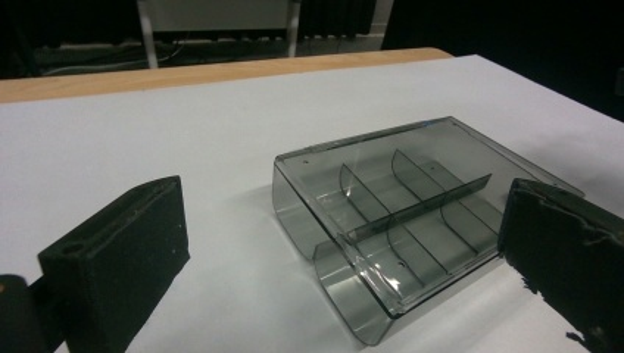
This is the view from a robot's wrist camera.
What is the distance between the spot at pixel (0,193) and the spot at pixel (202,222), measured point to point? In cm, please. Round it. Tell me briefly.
Best guess: 14 centimeters.

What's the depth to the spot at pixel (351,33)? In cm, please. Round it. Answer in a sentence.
It's roughly 265 centimeters from the lens.

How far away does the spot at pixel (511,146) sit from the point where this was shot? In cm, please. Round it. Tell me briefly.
37 centimeters from the camera.

